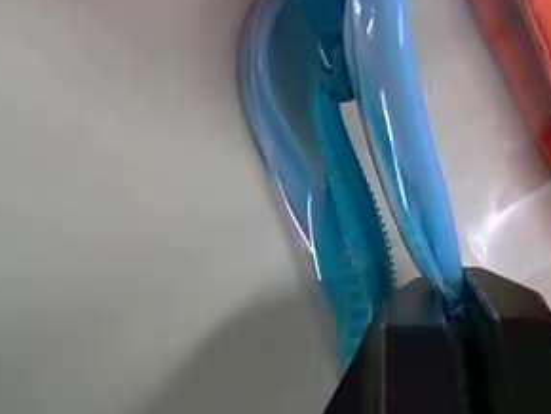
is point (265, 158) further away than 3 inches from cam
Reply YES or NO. YES
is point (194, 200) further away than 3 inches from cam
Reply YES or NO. YES
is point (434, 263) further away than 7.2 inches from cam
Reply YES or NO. NO
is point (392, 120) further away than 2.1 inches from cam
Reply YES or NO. YES
